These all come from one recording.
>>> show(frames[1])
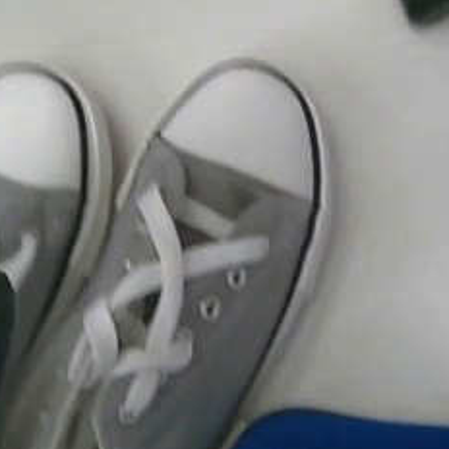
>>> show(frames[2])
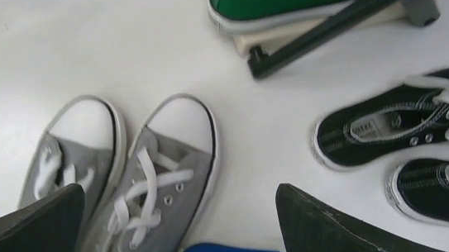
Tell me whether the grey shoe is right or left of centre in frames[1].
left

